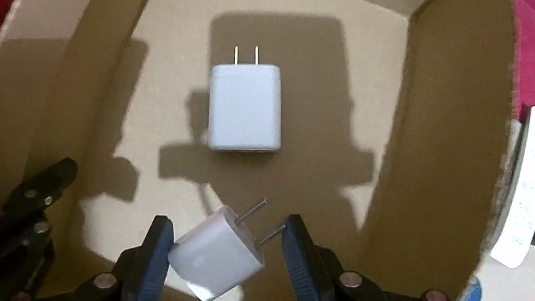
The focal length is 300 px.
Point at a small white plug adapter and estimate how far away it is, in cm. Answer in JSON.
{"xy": [246, 95], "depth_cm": 16.9}
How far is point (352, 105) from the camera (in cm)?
18.6
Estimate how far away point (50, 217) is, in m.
0.17
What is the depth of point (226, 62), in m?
0.20
